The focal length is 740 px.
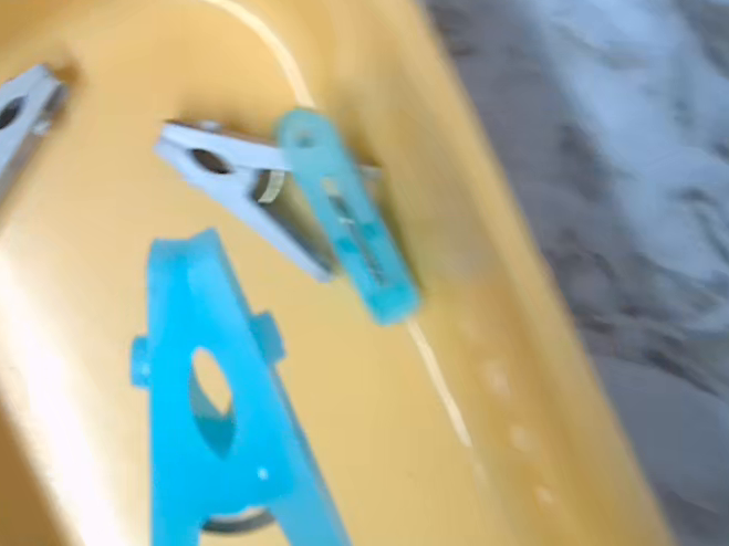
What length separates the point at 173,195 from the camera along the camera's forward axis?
0.197 metres

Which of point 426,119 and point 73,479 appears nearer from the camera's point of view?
point 426,119

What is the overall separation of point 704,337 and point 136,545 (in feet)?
0.519

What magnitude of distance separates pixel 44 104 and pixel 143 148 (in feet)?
0.094

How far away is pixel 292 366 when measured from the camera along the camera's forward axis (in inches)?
8.05

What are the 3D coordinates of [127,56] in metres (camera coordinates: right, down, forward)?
(-0.064, -0.055, 0.192)

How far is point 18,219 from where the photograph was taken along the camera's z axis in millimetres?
191

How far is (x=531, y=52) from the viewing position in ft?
0.683

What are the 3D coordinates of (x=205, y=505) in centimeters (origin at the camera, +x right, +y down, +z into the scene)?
(-1.8, 2.3, 8.0)

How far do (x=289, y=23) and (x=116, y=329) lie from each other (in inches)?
3.54

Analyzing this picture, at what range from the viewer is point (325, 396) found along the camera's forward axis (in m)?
0.206

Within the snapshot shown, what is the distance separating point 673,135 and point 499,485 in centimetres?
9.5

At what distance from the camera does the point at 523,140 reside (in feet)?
0.689

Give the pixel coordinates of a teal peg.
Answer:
(211, 431)

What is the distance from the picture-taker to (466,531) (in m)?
0.214

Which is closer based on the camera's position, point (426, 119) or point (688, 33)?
point (426, 119)

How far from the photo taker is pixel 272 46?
19.8 cm
